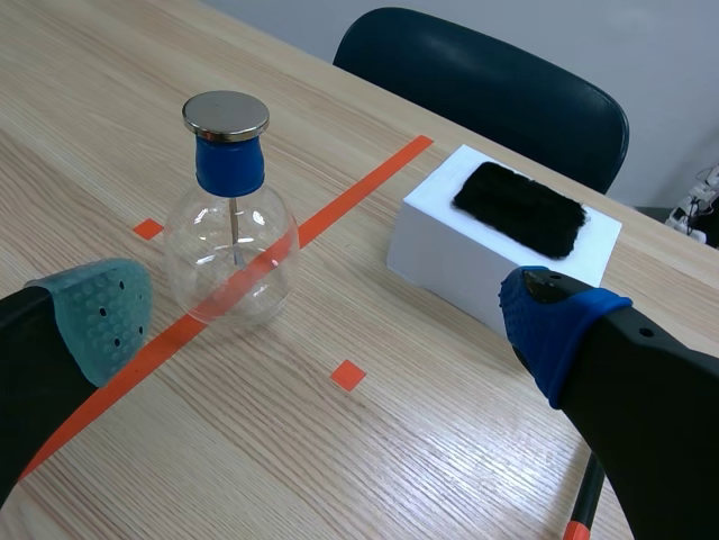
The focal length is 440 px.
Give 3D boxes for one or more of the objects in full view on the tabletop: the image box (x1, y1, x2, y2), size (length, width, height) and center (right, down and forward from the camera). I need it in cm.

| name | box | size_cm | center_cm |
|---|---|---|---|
| clear glass bottle | [164, 91, 298, 326] | [7.2, 7.2, 15.5] | [-8.3, -2.1, 28.7] |

